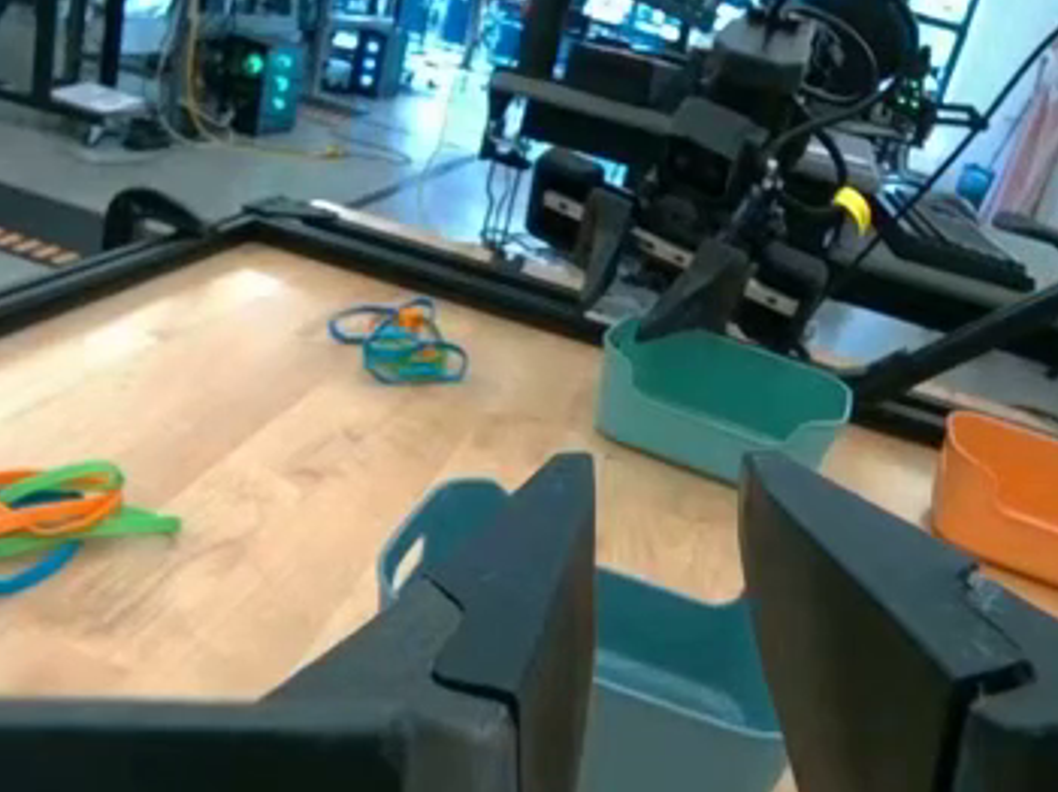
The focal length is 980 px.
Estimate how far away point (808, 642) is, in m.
0.084
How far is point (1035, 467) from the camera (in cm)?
65.0
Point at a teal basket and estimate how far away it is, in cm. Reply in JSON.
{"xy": [699, 379], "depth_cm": 67.7}
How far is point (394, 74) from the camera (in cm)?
492.1
